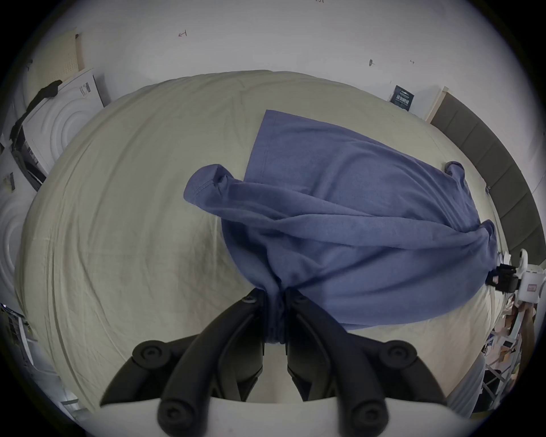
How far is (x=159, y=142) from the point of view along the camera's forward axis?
0.20 metres

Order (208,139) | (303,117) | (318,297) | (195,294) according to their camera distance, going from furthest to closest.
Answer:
(303,117) → (208,139) → (318,297) → (195,294)

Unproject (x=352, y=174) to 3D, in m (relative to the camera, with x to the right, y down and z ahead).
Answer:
(0.112, -0.063, 0.206)

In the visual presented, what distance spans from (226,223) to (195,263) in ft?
0.16

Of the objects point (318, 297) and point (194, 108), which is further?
point (194, 108)

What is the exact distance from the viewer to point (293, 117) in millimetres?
243

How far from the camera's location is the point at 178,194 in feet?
0.51

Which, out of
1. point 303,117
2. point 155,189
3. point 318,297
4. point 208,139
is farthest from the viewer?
point 303,117

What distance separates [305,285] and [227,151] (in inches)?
7.11

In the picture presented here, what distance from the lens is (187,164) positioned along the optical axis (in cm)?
17.6

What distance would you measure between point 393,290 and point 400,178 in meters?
0.19

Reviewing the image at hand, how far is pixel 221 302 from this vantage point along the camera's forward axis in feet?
0.37

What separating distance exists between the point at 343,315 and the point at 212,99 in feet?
1.49

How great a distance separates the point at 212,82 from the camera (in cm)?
38.6

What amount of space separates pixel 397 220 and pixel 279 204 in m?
0.16

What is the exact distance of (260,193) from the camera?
0.544ft

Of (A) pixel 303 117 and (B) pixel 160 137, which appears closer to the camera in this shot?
(B) pixel 160 137

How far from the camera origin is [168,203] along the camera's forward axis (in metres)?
0.15

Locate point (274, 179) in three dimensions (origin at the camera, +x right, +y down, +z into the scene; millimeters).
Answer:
(2, -43, 173)

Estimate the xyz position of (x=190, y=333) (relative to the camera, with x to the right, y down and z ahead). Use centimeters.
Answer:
(-6.5, 9.0, 9.5)

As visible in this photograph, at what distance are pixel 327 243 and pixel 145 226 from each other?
188 mm

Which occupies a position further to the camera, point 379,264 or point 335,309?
point 379,264

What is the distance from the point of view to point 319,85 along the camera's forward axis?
1.441 feet
